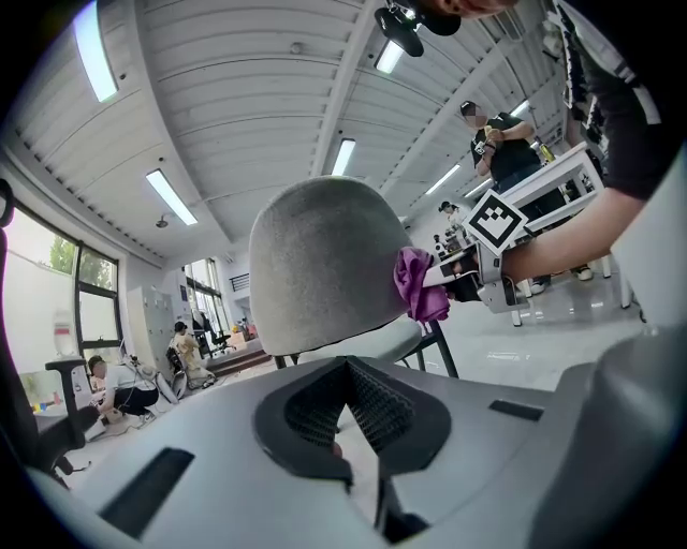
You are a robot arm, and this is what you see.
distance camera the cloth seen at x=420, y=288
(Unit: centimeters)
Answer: 26 centimeters
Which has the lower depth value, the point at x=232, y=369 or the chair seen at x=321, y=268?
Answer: the chair seen at x=321, y=268
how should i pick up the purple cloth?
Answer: pinch a loose fold and lift gently
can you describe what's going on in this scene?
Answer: it's a fisheye view of a bright indoor workspace with a ribbed white ceiling, strip lights and windows on the left. a chair with a grey padded back is right in front, and someone's arm reaches in from the right with a device that has a black and white marker on it. a few other people are around the room, some sitting low on the left and one standing by a white table on the right.
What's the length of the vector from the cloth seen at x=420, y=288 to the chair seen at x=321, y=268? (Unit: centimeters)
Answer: 17 centimeters
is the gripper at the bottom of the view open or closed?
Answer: it looks partly open, with a gap between the two dark jaws that meet toward the tips.
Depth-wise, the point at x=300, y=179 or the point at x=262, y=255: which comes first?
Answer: the point at x=262, y=255
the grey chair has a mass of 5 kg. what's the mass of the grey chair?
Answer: 5 kg
